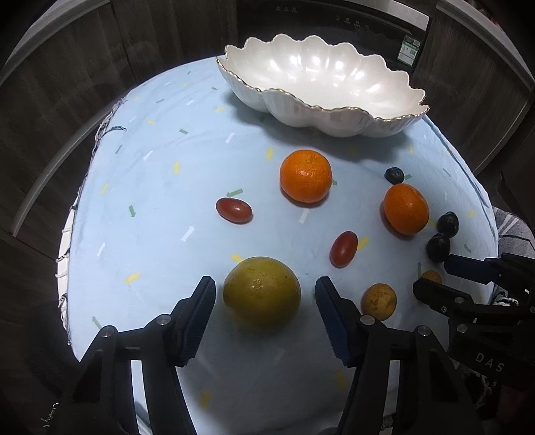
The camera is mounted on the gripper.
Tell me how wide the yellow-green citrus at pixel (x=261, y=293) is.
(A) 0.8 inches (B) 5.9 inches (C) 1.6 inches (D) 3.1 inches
C
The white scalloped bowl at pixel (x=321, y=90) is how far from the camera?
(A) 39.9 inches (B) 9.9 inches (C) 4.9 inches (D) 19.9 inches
B
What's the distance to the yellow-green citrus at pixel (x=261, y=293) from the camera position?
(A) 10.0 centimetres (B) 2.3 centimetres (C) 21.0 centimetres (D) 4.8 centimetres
A
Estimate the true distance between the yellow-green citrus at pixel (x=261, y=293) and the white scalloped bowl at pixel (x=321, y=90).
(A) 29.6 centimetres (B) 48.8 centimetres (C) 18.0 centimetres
A
